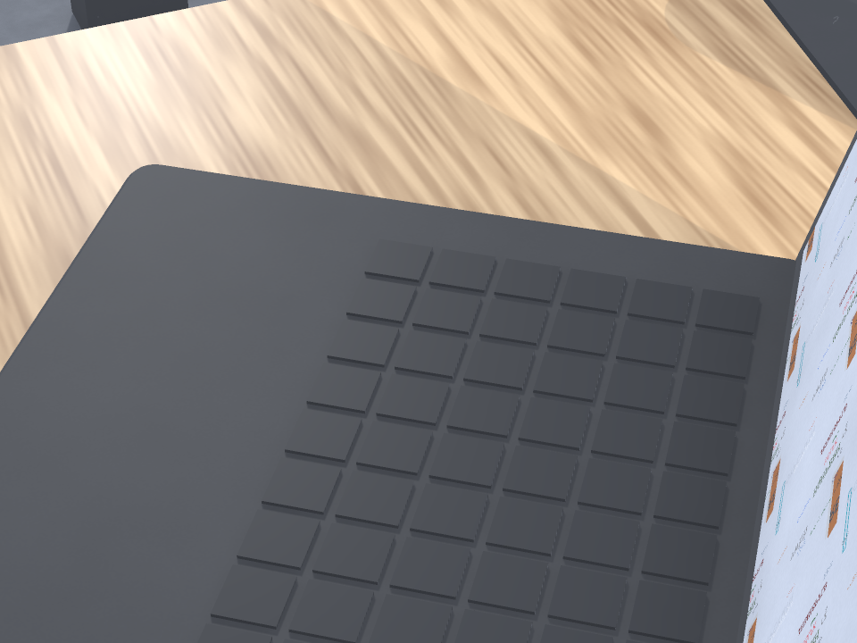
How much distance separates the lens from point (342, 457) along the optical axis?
46.6cm

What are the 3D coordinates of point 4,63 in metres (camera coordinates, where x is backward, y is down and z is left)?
(-0.636, -0.089, 0.147)

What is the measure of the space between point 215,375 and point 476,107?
167 mm

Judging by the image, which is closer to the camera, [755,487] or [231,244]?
[755,487]

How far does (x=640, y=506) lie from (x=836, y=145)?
0.196m

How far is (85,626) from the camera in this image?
0.424 meters

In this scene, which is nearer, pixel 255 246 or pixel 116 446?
pixel 116 446

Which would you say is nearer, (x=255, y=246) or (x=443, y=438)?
(x=443, y=438)

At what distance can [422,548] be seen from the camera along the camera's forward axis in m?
0.442

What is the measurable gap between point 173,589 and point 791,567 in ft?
0.476

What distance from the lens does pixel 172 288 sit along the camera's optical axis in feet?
1.709

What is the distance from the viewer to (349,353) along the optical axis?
0.498m

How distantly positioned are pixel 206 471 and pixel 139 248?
97mm

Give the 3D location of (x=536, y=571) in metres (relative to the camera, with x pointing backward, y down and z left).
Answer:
(-0.437, 0.059, -0.026)

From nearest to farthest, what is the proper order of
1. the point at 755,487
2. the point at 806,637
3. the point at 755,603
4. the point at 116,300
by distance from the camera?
the point at 806,637
the point at 755,603
the point at 755,487
the point at 116,300

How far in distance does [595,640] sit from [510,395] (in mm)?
86

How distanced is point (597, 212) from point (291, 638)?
201 mm

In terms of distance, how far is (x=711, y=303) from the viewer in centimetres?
51.5

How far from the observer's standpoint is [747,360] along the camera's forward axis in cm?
49.6

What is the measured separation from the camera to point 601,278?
0.523 metres

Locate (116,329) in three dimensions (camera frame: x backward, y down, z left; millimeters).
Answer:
(-507, 2, 86)

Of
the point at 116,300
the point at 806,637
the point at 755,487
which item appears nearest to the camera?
the point at 806,637

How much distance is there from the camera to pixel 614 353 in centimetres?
50.0
